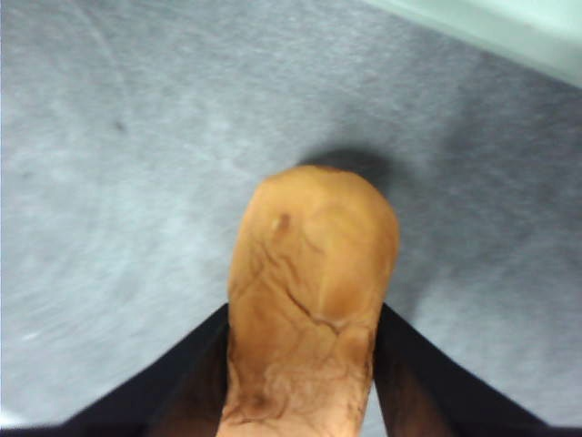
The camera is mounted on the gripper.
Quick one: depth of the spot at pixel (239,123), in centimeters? It's about 14.7 centimeters away.
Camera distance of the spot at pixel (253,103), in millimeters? The camera is 145 millimeters from the spot at pixel (253,103).
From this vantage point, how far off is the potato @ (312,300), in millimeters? The camera is 99 millimeters from the potato @ (312,300).
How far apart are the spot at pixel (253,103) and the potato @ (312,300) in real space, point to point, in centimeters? Somewhere around 7.8 centimeters.
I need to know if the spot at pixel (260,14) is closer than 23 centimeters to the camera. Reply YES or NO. YES
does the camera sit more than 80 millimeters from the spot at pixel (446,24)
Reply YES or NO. YES
